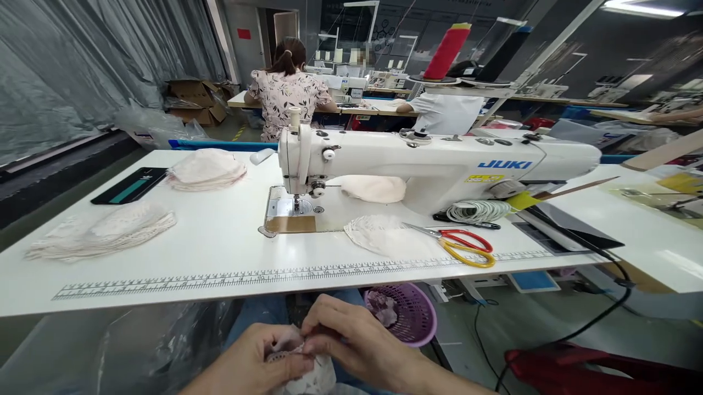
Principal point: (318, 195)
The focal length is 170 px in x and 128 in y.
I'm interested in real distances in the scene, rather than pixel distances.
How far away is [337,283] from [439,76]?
0.622 m

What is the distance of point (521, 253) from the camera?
347 millimetres

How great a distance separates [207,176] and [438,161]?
1.511 feet

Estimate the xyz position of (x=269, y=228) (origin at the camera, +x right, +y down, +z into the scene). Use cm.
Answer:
(-9.7, 8.8, 34.0)

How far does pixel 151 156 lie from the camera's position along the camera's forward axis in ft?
1.681

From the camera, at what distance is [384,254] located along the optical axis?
313mm

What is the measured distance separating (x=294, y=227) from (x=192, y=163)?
0.318m

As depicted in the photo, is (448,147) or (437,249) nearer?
(448,147)

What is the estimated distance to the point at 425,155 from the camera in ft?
0.833

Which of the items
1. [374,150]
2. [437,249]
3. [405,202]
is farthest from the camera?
[405,202]

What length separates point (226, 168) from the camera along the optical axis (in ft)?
1.346

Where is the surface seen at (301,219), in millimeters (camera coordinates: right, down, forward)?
(-35, 68, 366)

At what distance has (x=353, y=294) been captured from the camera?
436 mm

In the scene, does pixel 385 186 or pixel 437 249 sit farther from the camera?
pixel 385 186

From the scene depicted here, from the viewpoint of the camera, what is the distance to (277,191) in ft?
1.422

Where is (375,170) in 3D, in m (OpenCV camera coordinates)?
(0.093, -0.053, 0.278)

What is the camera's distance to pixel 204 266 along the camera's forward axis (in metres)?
0.272

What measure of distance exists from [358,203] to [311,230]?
14.9cm

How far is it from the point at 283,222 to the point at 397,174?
0.250 m

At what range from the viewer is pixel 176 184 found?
0.400m

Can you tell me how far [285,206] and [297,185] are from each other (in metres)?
0.115

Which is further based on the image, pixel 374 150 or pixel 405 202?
pixel 405 202

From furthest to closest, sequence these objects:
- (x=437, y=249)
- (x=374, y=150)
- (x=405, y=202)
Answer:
(x=405, y=202), (x=437, y=249), (x=374, y=150)
